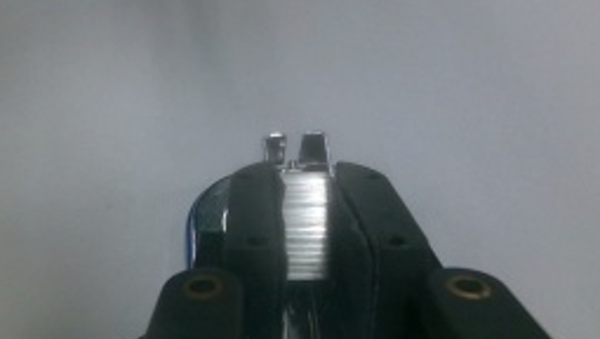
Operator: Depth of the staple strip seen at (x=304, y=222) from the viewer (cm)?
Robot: 9.5
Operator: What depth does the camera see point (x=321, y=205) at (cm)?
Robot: 9.6
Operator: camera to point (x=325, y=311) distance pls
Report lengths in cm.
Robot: 9.0
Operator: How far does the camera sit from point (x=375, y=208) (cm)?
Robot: 8.5
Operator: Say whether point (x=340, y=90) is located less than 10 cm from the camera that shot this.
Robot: no
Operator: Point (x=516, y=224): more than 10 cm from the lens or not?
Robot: yes
